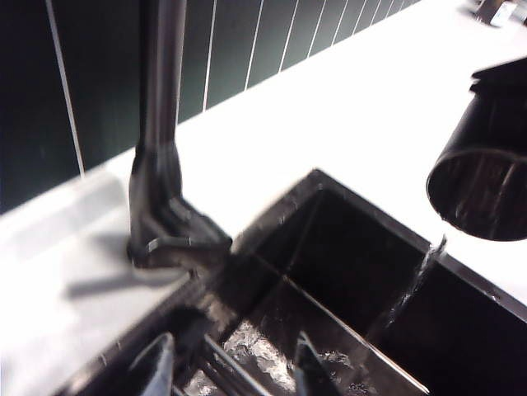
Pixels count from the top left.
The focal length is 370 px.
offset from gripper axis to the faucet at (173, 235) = 6.6 centimeters left / 8.2 centimeters down
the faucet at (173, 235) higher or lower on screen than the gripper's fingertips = higher
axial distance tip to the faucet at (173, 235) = 16.9 centimeters
